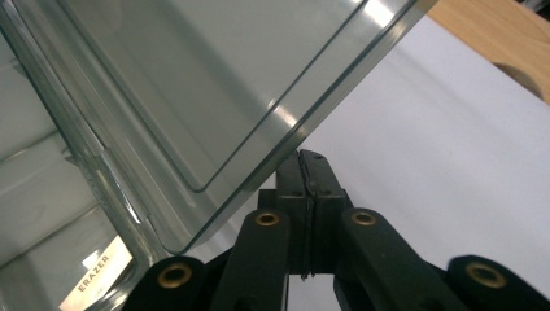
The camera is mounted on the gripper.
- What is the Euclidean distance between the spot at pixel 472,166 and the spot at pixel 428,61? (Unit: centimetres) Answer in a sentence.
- The spot at pixel 428,61 lies at a distance from the spot at pixel 472,166 of about 7.0 centimetres.
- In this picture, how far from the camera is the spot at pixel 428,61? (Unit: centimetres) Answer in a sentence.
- The spot at pixel 428,61 lies at roughly 17.4 centimetres from the camera.
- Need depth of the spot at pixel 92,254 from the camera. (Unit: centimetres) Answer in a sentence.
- The depth of the spot at pixel 92,254 is 12.2 centimetres.
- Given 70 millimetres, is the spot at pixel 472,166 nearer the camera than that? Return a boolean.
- false
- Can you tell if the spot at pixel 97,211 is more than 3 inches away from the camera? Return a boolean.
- true
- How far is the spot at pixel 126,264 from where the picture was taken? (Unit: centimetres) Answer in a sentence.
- Relative to the camera, the spot at pixel 126,264 sits at a depth of 11.6 centimetres.
